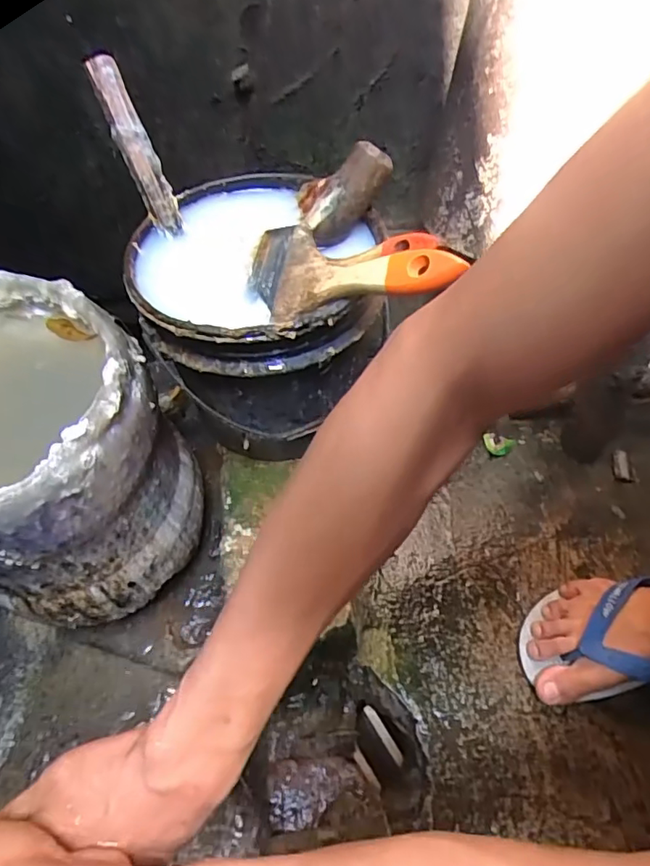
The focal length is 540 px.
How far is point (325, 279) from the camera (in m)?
0.357
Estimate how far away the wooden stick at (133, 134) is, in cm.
42.3
